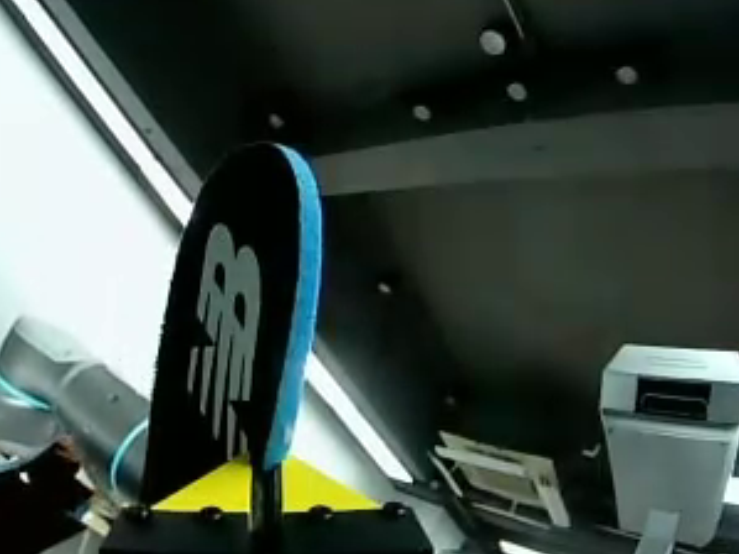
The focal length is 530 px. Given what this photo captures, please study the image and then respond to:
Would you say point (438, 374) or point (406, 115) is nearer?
point (406, 115)

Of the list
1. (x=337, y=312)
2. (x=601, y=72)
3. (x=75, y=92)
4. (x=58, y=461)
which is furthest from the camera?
(x=337, y=312)

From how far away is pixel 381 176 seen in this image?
266.2 cm

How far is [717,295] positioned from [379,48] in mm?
2151

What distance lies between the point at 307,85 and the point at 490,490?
316.0cm

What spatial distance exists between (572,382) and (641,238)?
1.310 meters

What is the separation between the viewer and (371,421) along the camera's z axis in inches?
161.29

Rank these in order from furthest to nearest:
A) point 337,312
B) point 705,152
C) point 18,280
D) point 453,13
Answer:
point 337,312 > point 18,280 > point 453,13 > point 705,152

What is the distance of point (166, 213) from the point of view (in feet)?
10.549

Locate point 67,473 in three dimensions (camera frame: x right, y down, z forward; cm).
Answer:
(-112.1, 78.1, 166.4)

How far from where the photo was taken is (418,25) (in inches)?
89.23

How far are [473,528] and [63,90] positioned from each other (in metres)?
4.989

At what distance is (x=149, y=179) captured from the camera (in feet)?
9.513

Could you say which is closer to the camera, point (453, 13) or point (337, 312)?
point (453, 13)

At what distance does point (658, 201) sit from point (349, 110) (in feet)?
5.744

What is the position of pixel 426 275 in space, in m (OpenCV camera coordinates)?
(0.394, -0.007, 3.603)

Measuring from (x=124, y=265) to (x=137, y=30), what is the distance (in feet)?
4.818

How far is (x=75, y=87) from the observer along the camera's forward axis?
267.7 cm

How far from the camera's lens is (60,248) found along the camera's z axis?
2.676 meters

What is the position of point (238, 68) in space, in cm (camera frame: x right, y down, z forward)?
(-81.5, -135.8, 312.0)

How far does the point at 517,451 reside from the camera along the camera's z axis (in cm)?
349.2

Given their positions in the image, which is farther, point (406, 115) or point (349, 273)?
point (349, 273)

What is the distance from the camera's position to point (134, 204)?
3042 millimetres
